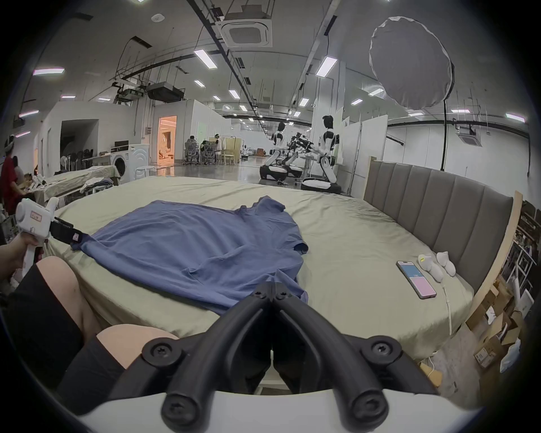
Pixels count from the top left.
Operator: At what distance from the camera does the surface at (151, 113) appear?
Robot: 546.1 cm.
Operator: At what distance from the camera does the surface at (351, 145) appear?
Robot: 334.1 cm.
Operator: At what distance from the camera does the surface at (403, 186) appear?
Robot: 72.2 cm.
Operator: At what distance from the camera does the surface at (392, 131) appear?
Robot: 759.0 cm.
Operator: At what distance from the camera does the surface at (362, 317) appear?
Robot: 23.1 cm.
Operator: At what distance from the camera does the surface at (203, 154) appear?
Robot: 623.4 cm.
